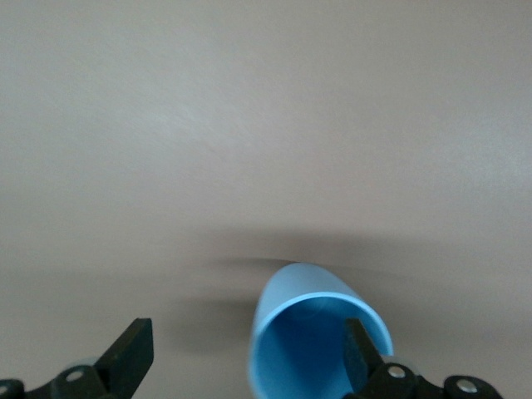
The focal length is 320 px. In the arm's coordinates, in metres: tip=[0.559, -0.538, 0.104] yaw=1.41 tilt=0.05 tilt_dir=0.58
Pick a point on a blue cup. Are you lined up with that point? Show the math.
Blue cup: pixel (310, 329)
Spot straight below the gripper: (252, 260)
Offset right in the picture ≈ 0.046 m
Offset up in the picture ≈ -0.055 m
Picture right, in the arm's axes = (cos(yaw), sin(yaw)) = (cos(1.41), sin(1.41)) = (0.160, 0.987)
Picture up, in the arm's axes = (-sin(yaw), cos(yaw)) = (-0.987, 0.160)
Move = offset right × picture right + offset up × picture up = 0.046 × (0.160, 0.987) + (-0.055) × (-0.987, 0.160) = (0.062, 0.037) m
New position = tip + move = (0.559, -0.538) + (0.062, 0.037) = (0.621, -0.501) m
Distance to move = √(0.062² + 0.037²) = 0.072 m
Lined up (within 0.02 m)? 0.072 ≥ 0.02, so no
